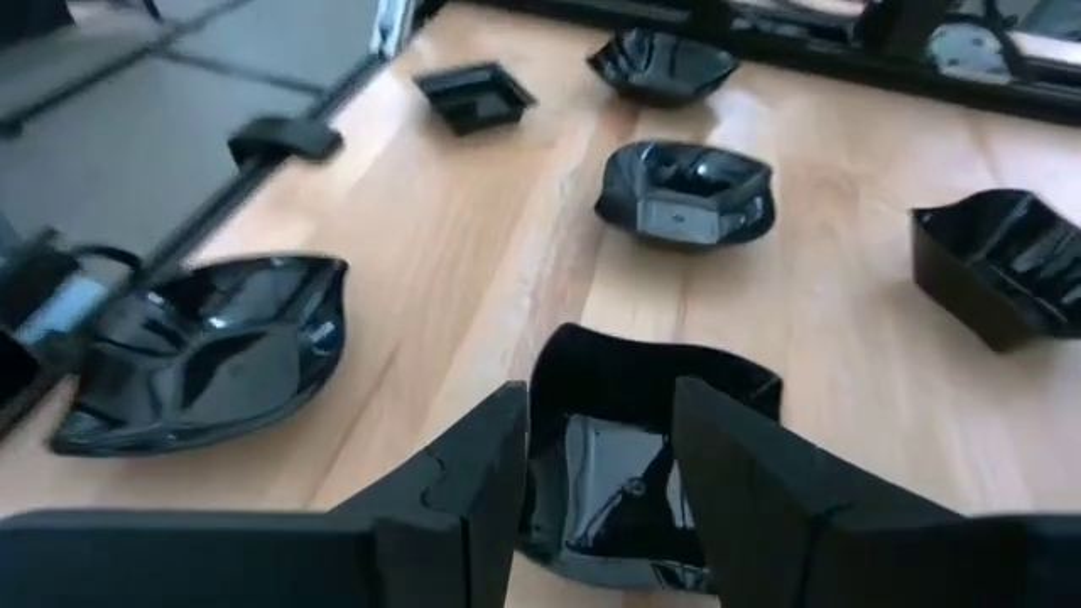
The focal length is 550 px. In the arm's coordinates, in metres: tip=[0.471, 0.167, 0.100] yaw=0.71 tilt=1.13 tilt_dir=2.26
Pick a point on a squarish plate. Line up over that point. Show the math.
Squarish plate: pixel (640, 429)
Going straight down, the gripper lands at: (562, 561)
Offset right in the image ~ 0.030 m
Offset up in the image ~ 0.049 m
Image right, in the arm's axes = (cos(yaw), sin(yaw)) = (cos(0.71), sin(0.71)) = (0.758, 0.652)
Image up, in the arm's axes = (-sin(yaw), cos(yaw)) = (-0.652, 0.758)
Move = offset right * image right + offset up * image up = 0.030 * (0.758, 0.652) + 0.049 * (-0.652, 0.758) = (-0.009, 0.057) m
New position = tip + move = (0.471, 0.167) + (-0.009, 0.057) = (0.462, 0.224) m
Length of the move = sqrt((-0.009)**2 + 0.057**2) = 0.058 m
Lined up already (within 0.02 m)? 0.058 >= 0.02, so no
